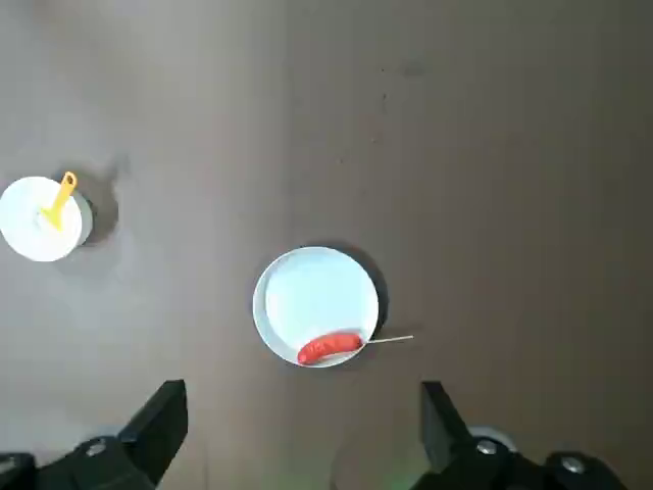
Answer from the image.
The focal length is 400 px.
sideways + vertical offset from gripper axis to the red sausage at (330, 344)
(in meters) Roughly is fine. The gripper should go 0.01 meters right and 0.14 meters down.
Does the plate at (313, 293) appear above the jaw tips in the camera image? Yes.
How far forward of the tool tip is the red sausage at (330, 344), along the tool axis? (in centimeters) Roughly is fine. 41 centimeters from the fingertips.
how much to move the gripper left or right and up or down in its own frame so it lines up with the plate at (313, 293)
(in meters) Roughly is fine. The in-plane displacement from the gripper axis to the plate at (313, 293) amounts to 0.01 meters left and 0.06 meters down.
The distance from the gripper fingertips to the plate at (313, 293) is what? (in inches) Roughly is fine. My estimate: 17 inches.
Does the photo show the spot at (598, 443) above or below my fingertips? The spot at (598, 443) appears below the fingertips in the photo.
